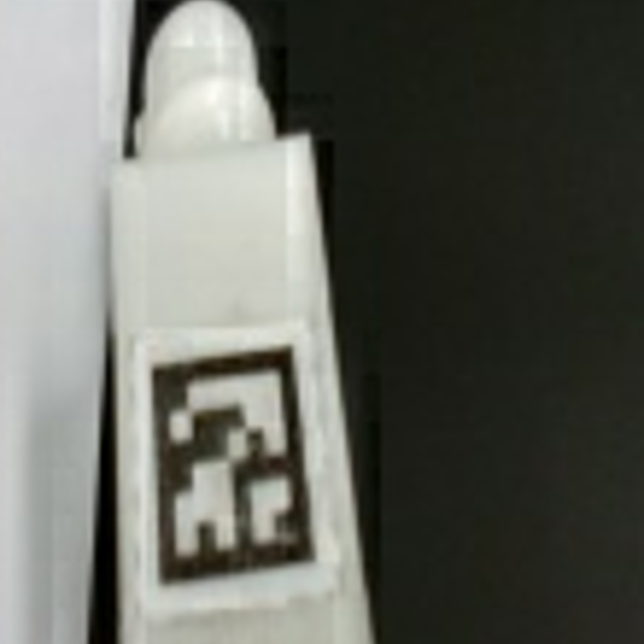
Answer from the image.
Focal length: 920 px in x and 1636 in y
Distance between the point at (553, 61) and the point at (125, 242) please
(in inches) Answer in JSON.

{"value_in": 4.0}

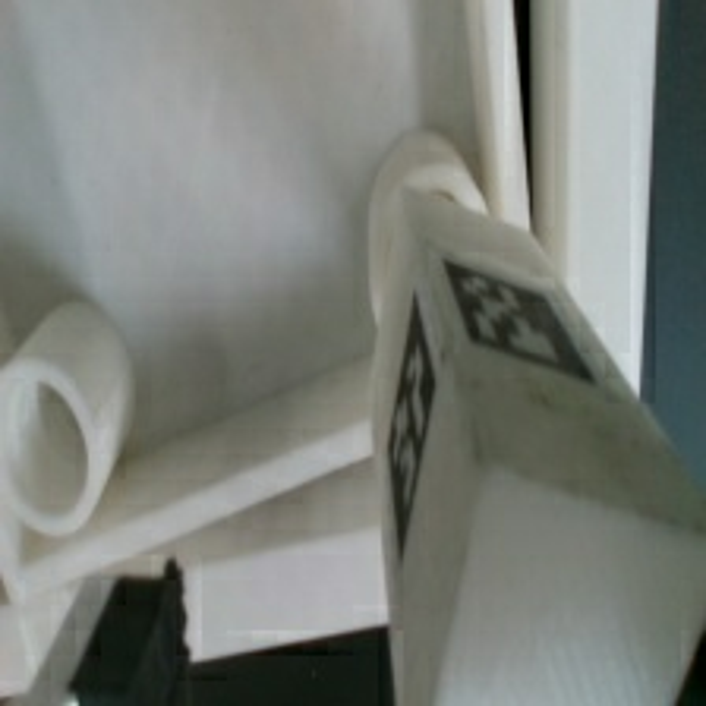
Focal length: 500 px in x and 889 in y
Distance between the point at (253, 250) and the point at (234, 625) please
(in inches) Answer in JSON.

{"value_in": 2.7}

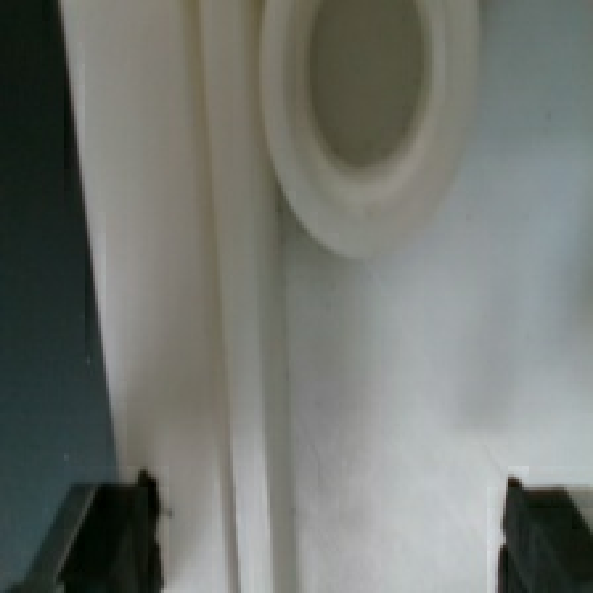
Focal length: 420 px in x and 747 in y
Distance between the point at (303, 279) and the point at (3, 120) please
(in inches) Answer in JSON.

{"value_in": 2.9}

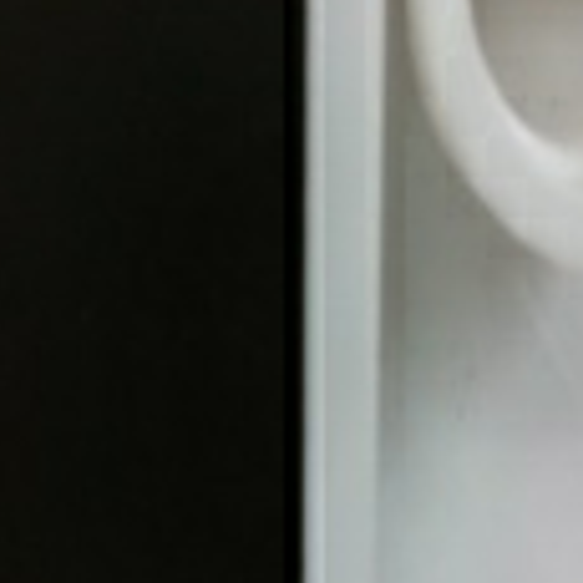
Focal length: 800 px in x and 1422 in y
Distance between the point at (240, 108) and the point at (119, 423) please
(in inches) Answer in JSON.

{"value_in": 1.1}

